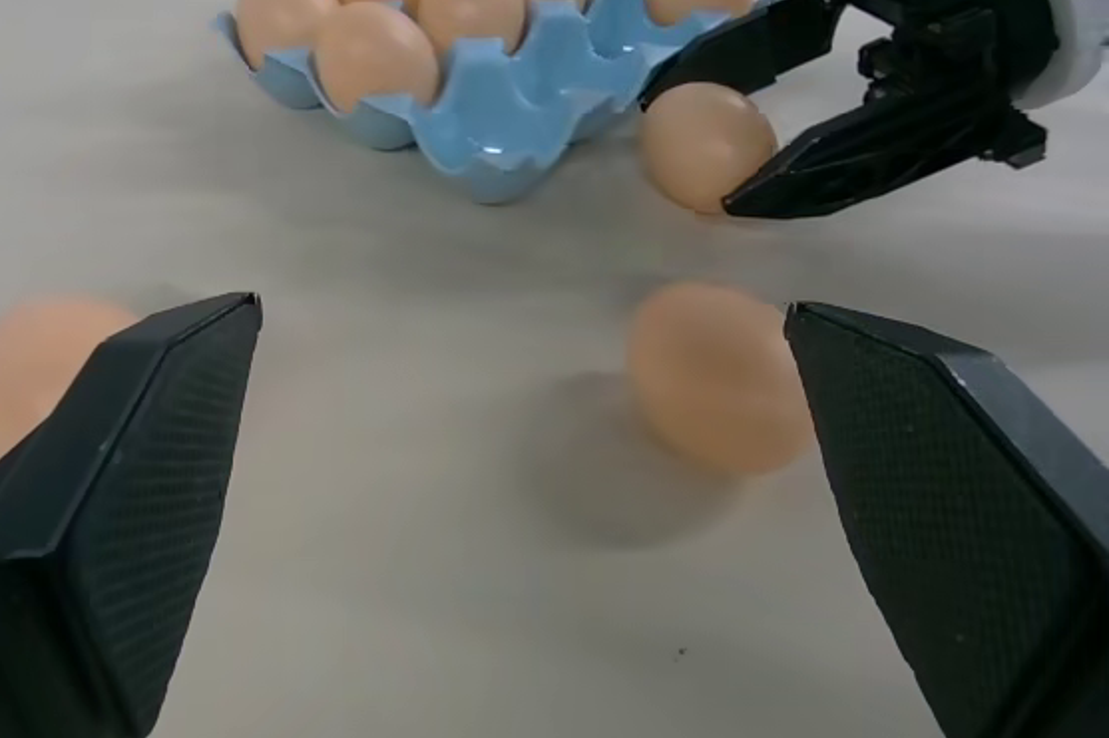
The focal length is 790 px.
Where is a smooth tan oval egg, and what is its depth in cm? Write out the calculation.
Position in the image: (373, 52)
Edges: (314, 61), (433, 49)
Size in the image = √((433 - 314)² + (61 - 49)²) = 120 px
Physical size ≈ 3.8 cm
Depth = focal length · physical size / size in the image = 790 · 3.8 / 120 = 25.0 cm
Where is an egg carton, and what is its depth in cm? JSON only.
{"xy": [504, 118], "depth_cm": 25.7}
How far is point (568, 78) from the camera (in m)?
0.280
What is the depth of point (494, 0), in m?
0.277
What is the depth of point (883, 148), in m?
0.224
